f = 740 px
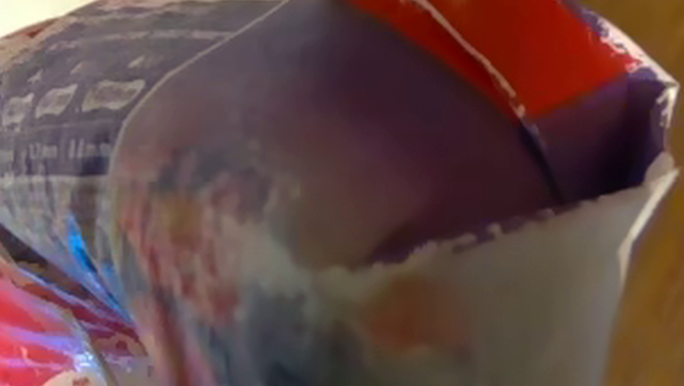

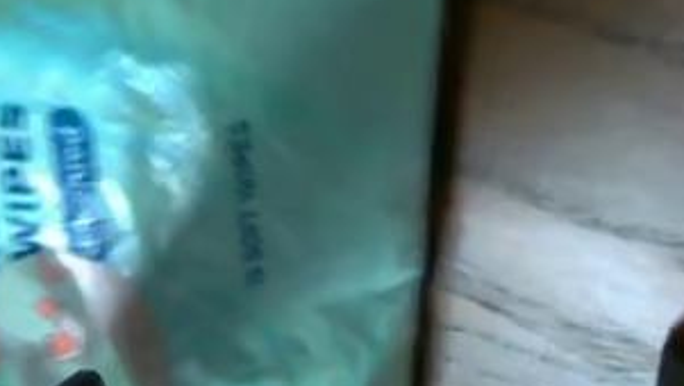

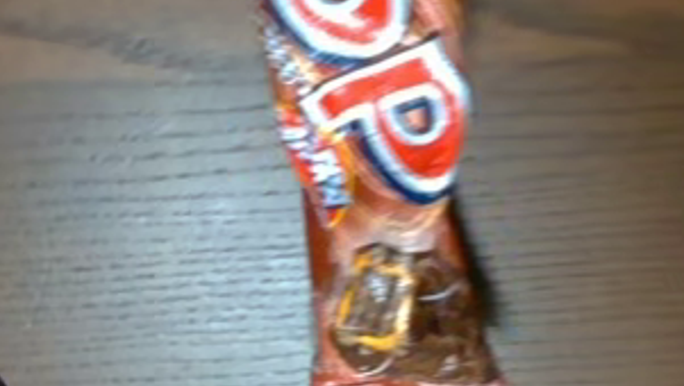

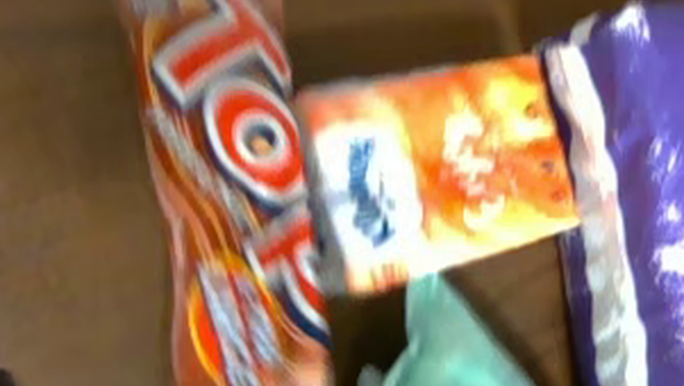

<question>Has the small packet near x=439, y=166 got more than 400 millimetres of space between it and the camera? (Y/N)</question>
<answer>N</answer>
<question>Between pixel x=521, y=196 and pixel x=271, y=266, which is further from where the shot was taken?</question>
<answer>Pixel x=521, y=196 sits farther back.</answer>
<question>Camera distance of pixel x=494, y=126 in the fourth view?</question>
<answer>The camera is 196 millimetres from pixel x=494, y=126 in the fourth view.</answer>
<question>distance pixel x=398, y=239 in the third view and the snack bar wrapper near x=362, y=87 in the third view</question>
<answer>Approximately 36 millimetres.</answer>
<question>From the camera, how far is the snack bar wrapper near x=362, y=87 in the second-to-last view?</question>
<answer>Close to 142 millimetres.</answer>
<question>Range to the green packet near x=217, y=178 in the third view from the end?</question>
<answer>It's roughly 88 millimetres from the lens.</answer>
